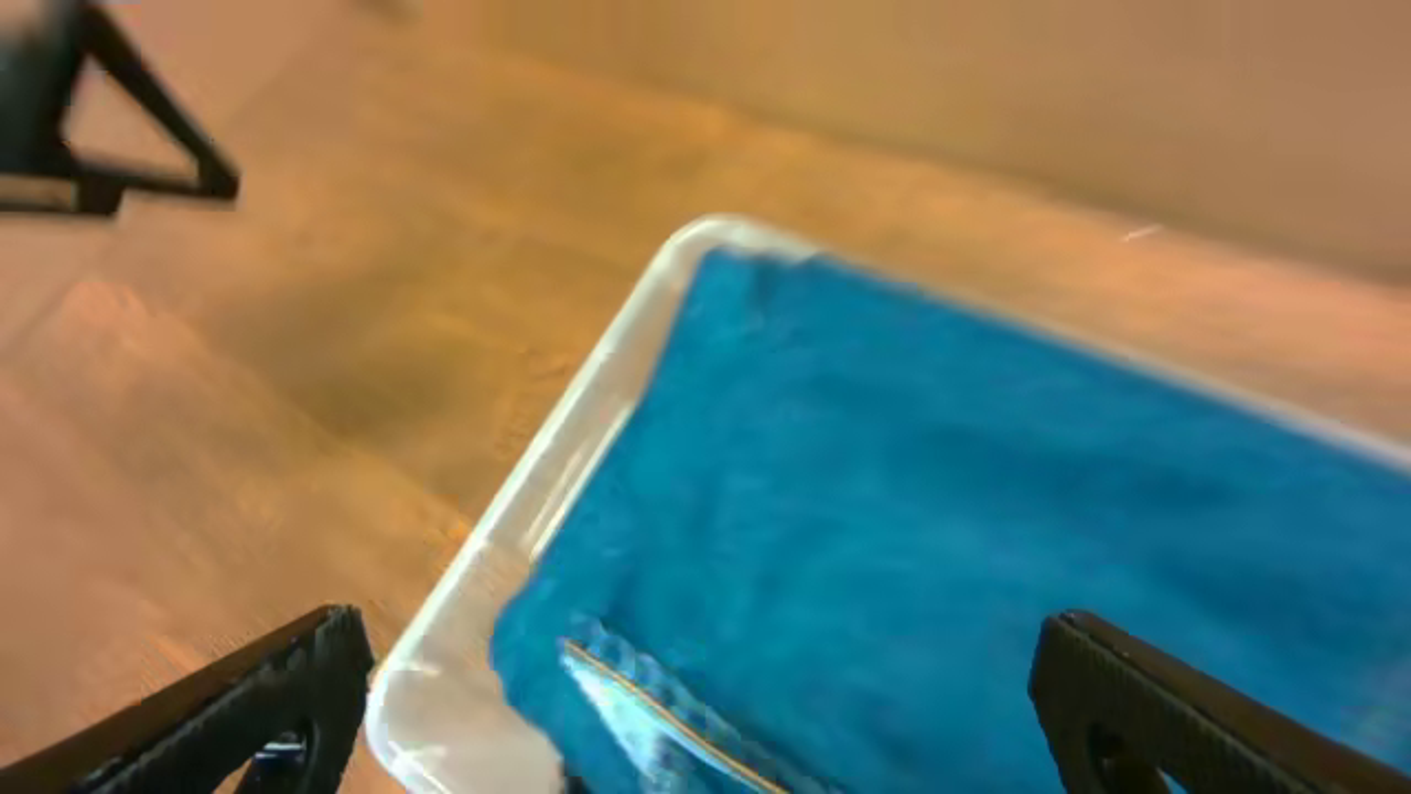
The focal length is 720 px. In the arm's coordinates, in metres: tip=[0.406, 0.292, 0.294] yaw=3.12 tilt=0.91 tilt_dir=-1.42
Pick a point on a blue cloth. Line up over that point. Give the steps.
Blue cloth: at (894, 481)
Spot straight below the gripper: (819, 720)
Error right in the picture ≈ 0.043 m
Error up in the picture ≈ 0.105 m
Picture right, in the arm's axes = (cos(yaw), sin(yaw)) = (cos(3.12), sin(3.12)) = (-1.000, 0.022)
Picture up, in the arm's axes = (-sin(yaw), cos(yaw)) = (-0.022, -1.000)
Move = error right × picture right + error up × picture up = 0.043 × (-1.000, 0.022) + 0.105 × (-0.022, -1.000) = (-0.045, -0.104) m
Target = tip + move = (0.406, 0.292) + (-0.045, -0.104) = (0.361, 0.188) m
Length of the move = √((-0.045)² + (-0.104)²) = 0.113 m
Already lined up (within 0.02 m)? 0.113 ≥ 0.02, so no
